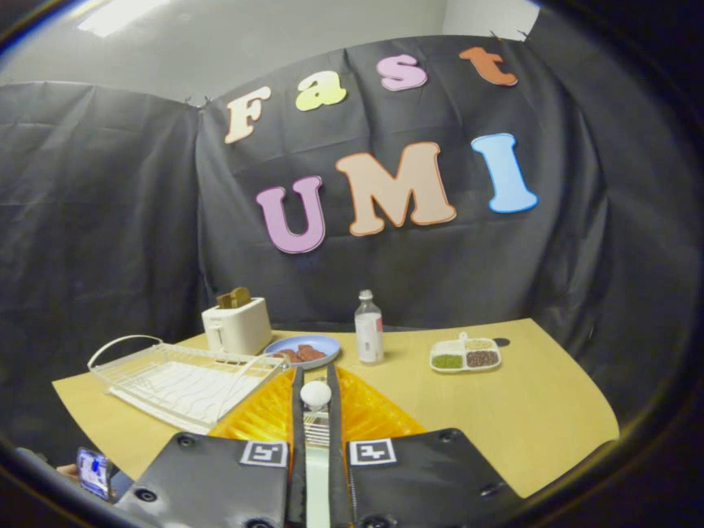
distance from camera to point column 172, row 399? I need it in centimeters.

37.7

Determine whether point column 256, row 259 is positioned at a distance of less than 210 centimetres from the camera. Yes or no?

Yes.

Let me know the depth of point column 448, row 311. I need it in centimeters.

81.1

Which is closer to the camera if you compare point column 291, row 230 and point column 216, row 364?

point column 216, row 364

